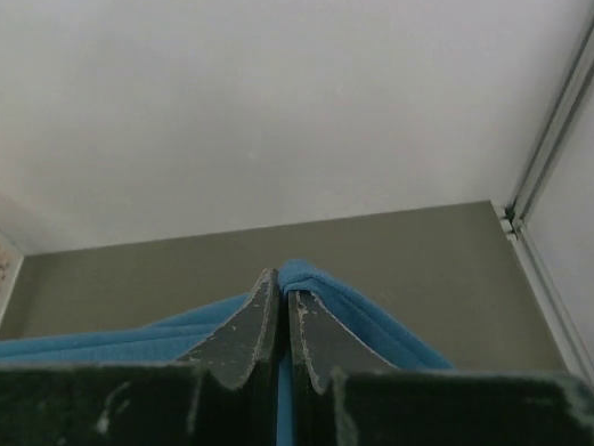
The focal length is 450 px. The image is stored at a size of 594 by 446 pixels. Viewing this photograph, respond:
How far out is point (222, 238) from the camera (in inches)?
29.50

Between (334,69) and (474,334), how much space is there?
1.318ft

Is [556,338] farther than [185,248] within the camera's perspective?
No

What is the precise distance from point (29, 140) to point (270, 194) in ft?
1.11

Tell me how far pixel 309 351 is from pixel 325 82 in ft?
1.65

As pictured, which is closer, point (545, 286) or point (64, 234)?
point (545, 286)

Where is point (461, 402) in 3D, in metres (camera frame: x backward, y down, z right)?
(-0.032, 0.013, 0.012)

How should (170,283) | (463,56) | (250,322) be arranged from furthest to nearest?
(170,283) → (463,56) → (250,322)

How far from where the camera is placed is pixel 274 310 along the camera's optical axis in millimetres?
106

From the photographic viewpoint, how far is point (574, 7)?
490mm

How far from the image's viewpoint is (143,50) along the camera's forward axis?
0.49 m

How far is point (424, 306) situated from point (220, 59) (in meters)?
0.43

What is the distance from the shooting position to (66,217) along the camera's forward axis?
0.71m

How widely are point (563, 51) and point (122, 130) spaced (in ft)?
1.84

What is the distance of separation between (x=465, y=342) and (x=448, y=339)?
23 mm

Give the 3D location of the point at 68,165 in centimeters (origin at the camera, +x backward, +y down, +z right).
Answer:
(-61.9, -8.0, -31.9)

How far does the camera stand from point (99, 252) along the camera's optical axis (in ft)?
2.48

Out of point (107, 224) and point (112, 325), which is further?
point (107, 224)

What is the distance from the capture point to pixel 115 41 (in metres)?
0.48

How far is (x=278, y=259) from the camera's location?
714mm

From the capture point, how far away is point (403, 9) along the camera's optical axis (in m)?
0.48

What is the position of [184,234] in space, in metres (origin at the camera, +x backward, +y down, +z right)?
(-0.762, 0.019, -0.192)

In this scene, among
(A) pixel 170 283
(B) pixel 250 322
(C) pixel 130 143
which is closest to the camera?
(B) pixel 250 322
